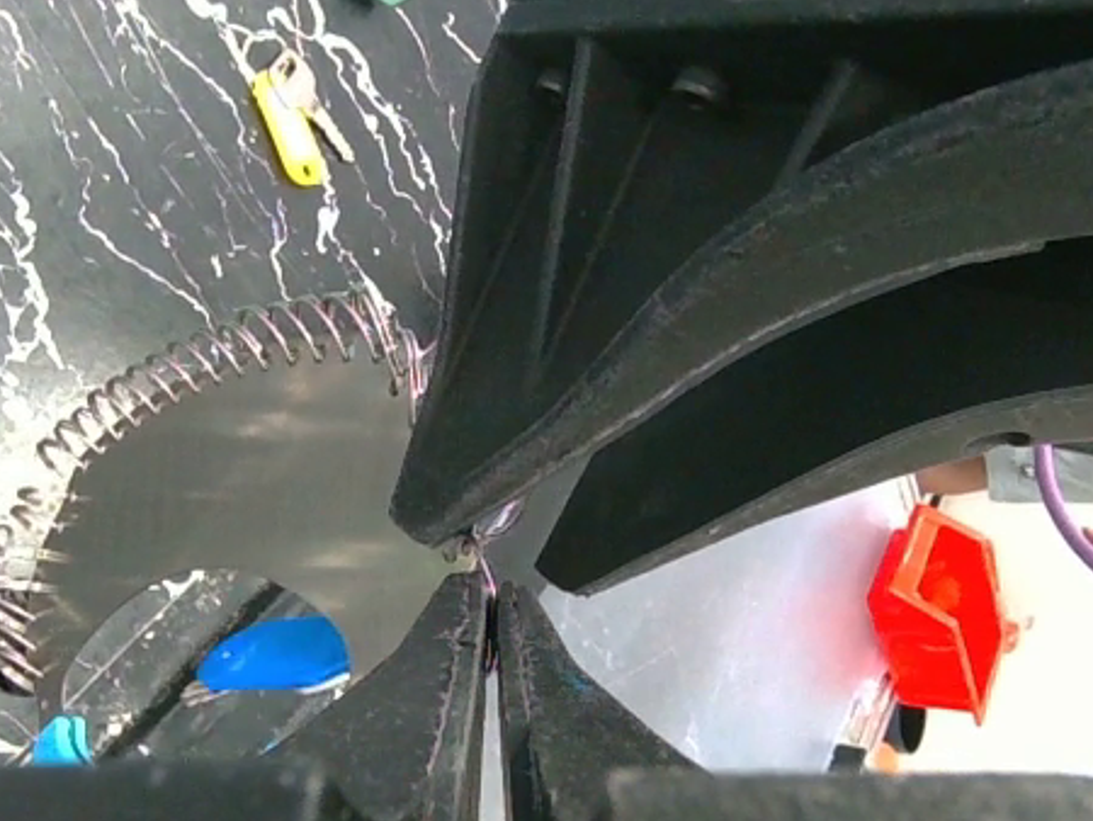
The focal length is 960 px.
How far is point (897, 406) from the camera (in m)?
0.14
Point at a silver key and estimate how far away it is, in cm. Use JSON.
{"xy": [295, 81], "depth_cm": 40.5}
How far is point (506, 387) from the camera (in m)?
0.14
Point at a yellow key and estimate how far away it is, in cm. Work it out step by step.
Position in the image: (290, 129)
Endpoints: (272, 65), (304, 185)
Size in pixels = √((304 - 272)² + (185 - 65)²) = 124 px
Physical size ≈ 5.0 cm
Distance = focal length · physical size / size in pixels = 960 · 5.0 / 124 = 38.7 cm
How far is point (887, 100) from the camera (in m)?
0.10
